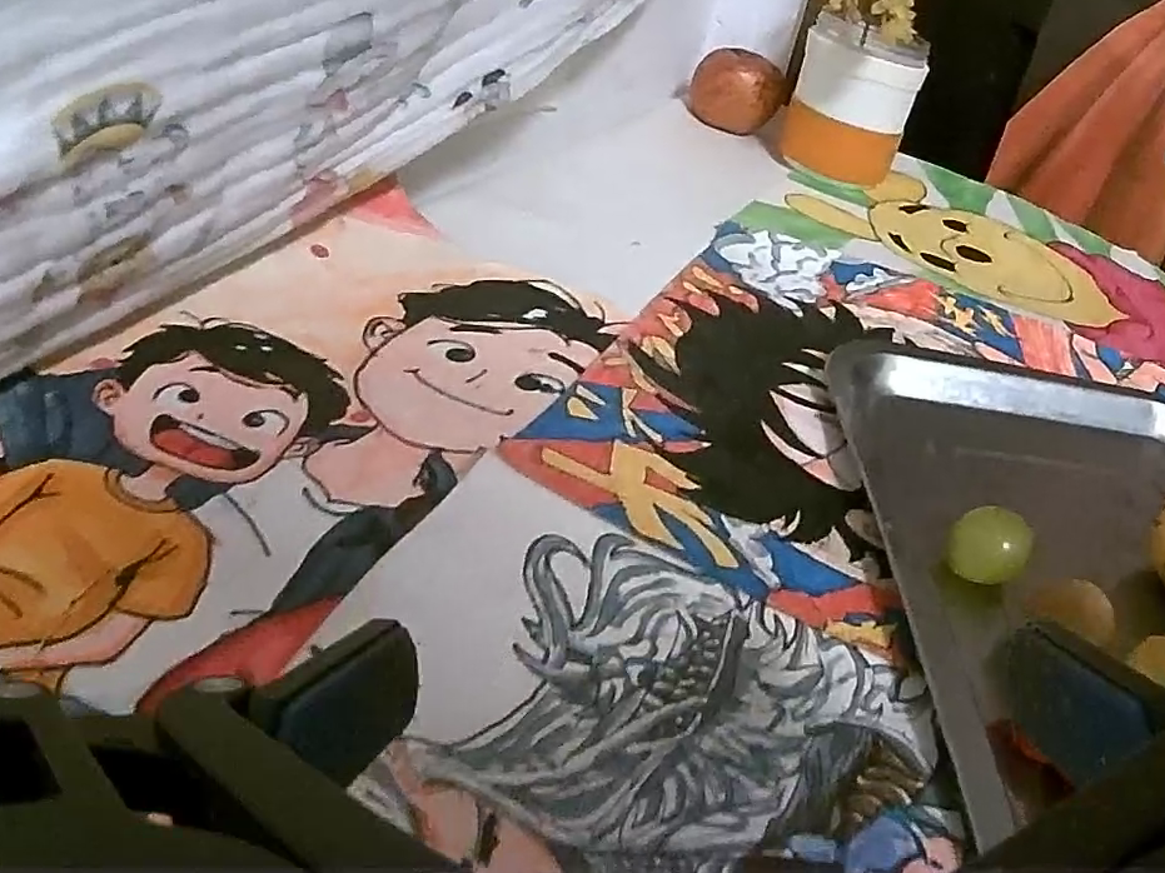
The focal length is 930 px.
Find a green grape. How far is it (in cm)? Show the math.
Location: (991, 539)
Endpoints: (980, 584), (999, 507)
Apparent span = sqrt((999 - 980)**2 + (584 - 507)**2) = 79 px
True span ~ 2.5 cm
Depth = focal length * true span / apparent span = 930 * 2.5 / 79 = 29.4 cm
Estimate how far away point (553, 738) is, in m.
0.194
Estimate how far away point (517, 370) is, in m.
0.319
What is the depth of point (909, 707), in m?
0.230
